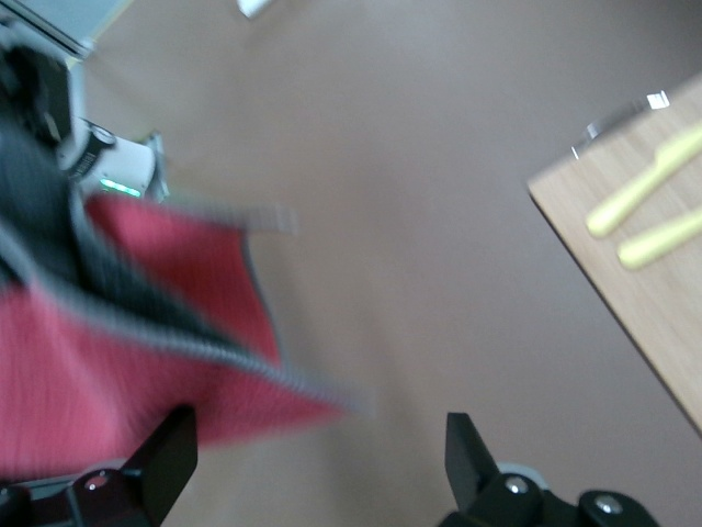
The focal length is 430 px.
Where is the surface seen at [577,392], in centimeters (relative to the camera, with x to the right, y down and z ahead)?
(23.6, 13.4, 44.5)

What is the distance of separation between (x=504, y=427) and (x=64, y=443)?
1.433 ft

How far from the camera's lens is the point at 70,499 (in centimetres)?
9.9

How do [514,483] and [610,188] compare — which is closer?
[514,483]

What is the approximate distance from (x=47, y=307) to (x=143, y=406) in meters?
0.043

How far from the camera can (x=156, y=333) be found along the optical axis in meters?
0.135

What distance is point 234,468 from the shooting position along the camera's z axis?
2.051 ft

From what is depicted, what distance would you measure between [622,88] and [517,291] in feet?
0.898

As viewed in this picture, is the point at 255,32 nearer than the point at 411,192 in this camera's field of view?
No

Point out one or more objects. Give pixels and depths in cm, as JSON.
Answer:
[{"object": "pink cloth", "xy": [132, 328], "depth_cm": 13.2}]

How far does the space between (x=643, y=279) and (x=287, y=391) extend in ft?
1.408

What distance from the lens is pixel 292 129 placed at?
2.475ft

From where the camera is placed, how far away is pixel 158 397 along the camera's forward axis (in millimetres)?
142

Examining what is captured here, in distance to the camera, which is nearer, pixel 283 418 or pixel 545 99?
pixel 283 418

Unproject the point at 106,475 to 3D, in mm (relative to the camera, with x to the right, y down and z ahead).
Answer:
(-62, 53, 106)

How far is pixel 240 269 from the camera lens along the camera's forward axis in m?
0.166

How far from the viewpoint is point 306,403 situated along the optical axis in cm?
15.8

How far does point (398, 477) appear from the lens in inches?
20.08
